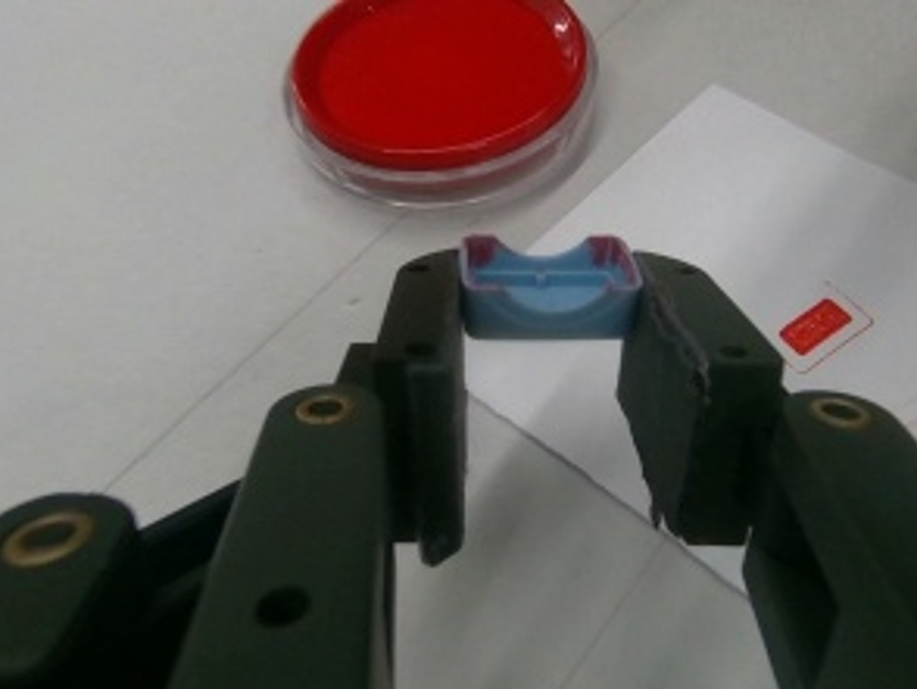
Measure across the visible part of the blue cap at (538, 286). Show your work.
Physical size ≈ 2.3 cm
Endpoints: (463, 286), (640, 286)
Size in pixels = 640 - 463 = 177 px
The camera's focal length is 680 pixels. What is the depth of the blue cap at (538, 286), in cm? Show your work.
Distance from the camera = focal length · physical size / size in pixels = 680 · 2.3 / 177 = 8.8 cm
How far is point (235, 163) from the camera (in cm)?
17.4
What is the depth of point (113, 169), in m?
0.17
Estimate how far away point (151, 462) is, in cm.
13.3
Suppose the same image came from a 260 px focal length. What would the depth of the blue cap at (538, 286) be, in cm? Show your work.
Distance from the camera = focal length · physical size / size in pixels = 260 · 2.3 / 177 = 3.4 cm
